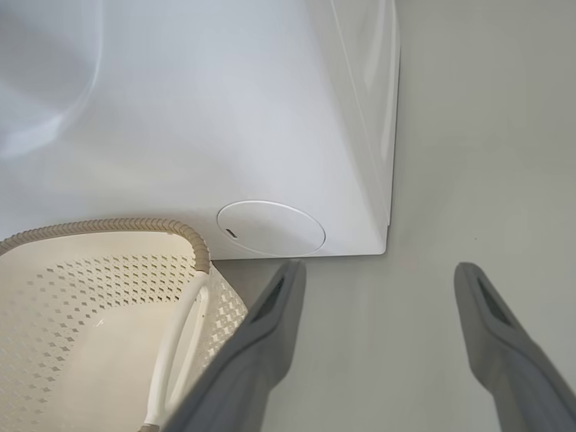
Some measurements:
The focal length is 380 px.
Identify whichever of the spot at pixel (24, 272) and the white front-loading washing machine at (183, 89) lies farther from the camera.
The spot at pixel (24, 272)

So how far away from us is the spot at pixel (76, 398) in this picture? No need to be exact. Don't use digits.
Forty-eight centimetres

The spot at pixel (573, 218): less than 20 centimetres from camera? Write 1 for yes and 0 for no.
0

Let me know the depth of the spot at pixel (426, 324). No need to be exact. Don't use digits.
Thirty-five centimetres

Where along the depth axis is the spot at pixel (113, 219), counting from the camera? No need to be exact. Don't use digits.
Thirty-nine centimetres

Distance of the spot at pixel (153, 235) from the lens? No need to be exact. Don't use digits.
Thirty-seven centimetres

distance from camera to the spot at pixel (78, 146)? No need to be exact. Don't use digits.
Thirty-three centimetres

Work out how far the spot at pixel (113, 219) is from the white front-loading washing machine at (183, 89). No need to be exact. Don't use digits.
Nineteen centimetres

